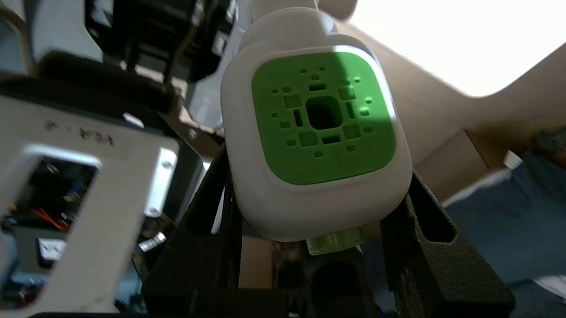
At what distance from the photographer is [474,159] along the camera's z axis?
4.447ft

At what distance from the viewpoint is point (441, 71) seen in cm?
24.6

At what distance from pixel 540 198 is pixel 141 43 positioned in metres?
1.39

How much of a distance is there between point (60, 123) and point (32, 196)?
103 mm

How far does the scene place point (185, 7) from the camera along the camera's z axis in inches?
28.46

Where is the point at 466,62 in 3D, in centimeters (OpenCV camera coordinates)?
(15.0, -7.9, 24.0)

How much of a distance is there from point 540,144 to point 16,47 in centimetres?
221.7

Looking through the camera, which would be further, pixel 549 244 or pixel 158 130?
pixel 549 244

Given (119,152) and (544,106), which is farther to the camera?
(544,106)

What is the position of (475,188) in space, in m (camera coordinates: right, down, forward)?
(0.825, 0.127, 1.265)

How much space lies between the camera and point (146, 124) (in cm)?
34.7

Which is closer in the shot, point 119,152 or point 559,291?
point 119,152

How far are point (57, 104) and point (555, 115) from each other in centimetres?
186.9

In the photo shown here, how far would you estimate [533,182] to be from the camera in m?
1.07

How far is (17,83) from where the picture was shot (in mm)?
308

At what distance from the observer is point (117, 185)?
295 mm

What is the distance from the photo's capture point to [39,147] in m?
0.28

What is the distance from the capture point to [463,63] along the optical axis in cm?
24.1

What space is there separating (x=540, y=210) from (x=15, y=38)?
5.911 feet

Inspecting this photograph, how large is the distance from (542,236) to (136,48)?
1.50m

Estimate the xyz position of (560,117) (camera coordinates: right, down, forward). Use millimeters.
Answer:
(1324, -199, 1401)
